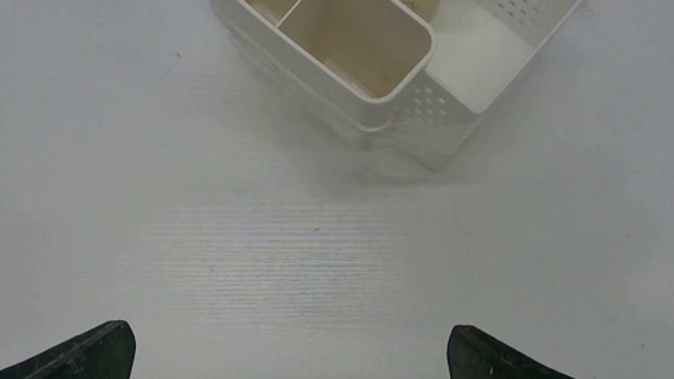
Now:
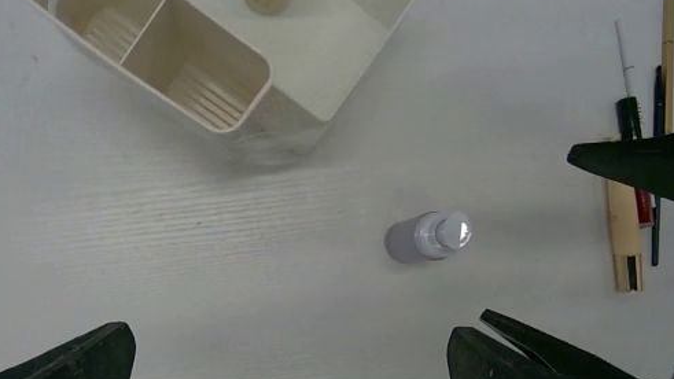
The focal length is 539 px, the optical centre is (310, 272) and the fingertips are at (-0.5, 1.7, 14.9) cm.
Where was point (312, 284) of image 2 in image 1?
[430, 309]
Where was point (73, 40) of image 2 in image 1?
[232, 4]
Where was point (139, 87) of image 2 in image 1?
[289, 55]
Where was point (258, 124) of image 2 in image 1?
[401, 115]
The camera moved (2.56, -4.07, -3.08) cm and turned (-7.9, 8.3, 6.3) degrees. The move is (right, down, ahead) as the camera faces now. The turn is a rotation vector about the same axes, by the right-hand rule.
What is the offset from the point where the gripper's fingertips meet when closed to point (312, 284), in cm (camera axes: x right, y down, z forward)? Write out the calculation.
Same point in image 1: (430, 309)
Lens distortion: small
Without the rotation = (430, 309) rotated by (7.9, -8.3, -6.3) degrees = (349, 226)
Shift in y = 226 - 284 = -58 px
Pixels from centre = 226 - 272 = -46 px
Depth = (focal length · move down - pixels from centre · move ahead) / shift = (539 · (-4.07) - (-46) · (-3.08)) / (-58) = (-2193.73 - 141.68) / (-58) = -2335.41 / (-58) = 40.3 cm
Right of the camera = (x - centre x) · depth / focal length = (312 - 310) · 40.3 / 539 = 0.1 cm
Down from the camera = (y - centre y) · depth / focal length = (284 - 272) · 40.3 / 539 = 0.9 cm
Offset = (right, down, depth) - fingertips = (0.1, 0.9, 40.3) - (-0.5, 1.7, 14.9) = (0.6, -0.8, 25.4) cm
Between the fingers? no
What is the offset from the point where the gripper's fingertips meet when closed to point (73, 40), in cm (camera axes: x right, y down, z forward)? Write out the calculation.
Same point in image 1: (232, 4)
Lens distortion: small
Without the rotation = (232, 4) rotated by (7.9, -8.3, -6.3) degrees = (102, -93)
Shift in y = -93 - 40 = -133 px
Pixels from centre = -93 - 272 = -365 px
Depth = (focal length · move down - pixels from centre · move ahead) / shift = (539 · (-4.07) - (-365) · (-3.08)) / (-133) = (-2193.73 - 1124.2) / (-133) = -3317.93 / (-133) = 24.9 cm
Right of the camera ≈ -11.1 cm
Down from the camera ≈ -10.9 cm
Offset = (right, down, depth) - fingertips = (-11.1, -10.9, 24.9) - (-0.5, 1.7, 14.9) = (-10.6, -12.6, 10.0) cm
Between the fingers? no
